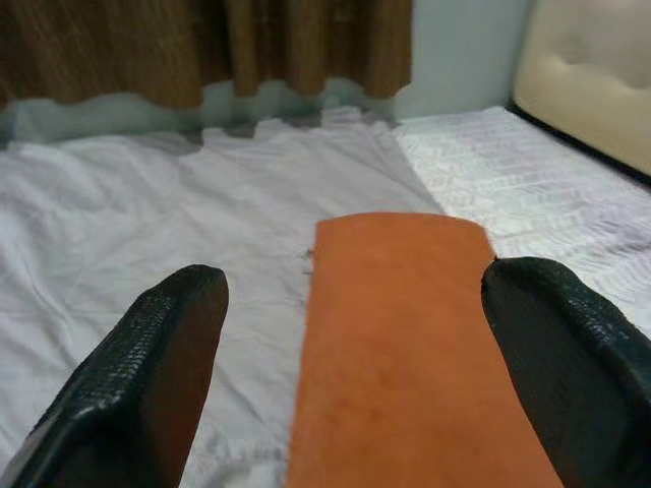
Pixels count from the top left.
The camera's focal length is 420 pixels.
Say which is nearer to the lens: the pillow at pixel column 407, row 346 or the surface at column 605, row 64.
pillow at pixel column 407, row 346

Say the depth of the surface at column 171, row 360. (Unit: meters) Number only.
0.067

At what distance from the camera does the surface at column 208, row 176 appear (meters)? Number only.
0.735

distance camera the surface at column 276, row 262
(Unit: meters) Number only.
0.572

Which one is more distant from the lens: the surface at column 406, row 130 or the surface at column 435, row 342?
surface at column 406, row 130

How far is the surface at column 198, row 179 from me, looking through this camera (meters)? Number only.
0.724

